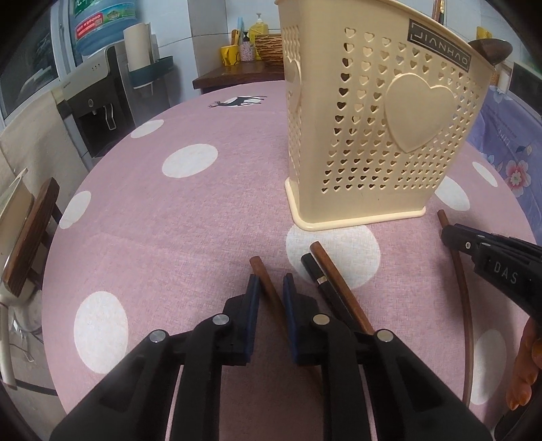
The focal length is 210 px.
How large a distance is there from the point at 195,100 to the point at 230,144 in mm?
261

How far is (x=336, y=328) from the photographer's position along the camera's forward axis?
0.071m

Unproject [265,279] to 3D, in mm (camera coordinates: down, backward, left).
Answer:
(33, -130, 4)

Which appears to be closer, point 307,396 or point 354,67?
point 354,67

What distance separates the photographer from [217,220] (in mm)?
164

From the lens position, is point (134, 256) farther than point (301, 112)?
Yes

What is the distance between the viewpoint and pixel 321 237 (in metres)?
0.151

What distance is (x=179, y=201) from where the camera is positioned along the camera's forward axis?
0.590ft

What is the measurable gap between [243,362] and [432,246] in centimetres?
17.2

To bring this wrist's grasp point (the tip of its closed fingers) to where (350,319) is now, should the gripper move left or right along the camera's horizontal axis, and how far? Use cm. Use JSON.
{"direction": "right", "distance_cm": 4.7}

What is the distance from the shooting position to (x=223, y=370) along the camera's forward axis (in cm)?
9.7

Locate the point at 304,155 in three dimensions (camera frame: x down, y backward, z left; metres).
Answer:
(-0.040, -0.110, -0.018)

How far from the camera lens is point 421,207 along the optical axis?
6.05 inches

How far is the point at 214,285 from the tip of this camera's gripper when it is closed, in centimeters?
3.8

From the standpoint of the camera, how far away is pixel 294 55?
75mm

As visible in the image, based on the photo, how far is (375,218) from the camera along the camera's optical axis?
0.506ft

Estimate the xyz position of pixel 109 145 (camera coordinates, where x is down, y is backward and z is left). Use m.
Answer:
(-0.333, -0.604, 0.660)

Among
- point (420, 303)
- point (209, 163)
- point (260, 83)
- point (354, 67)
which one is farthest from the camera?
point (260, 83)

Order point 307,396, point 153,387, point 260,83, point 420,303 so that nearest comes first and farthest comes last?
point 153,387 → point 307,396 → point 420,303 → point 260,83

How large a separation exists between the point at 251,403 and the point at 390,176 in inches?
6.46

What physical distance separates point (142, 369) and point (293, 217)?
14.0 centimetres

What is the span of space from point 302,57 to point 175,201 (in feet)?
0.530

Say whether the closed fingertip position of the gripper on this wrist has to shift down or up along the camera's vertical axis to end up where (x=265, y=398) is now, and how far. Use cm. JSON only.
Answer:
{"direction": "down", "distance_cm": 6.0}

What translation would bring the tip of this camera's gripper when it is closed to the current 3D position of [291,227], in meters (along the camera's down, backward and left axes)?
(-0.035, -0.027, -0.016)

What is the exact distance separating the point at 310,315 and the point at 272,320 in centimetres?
4.3

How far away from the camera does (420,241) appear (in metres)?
0.144

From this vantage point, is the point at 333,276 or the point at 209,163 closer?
the point at 333,276
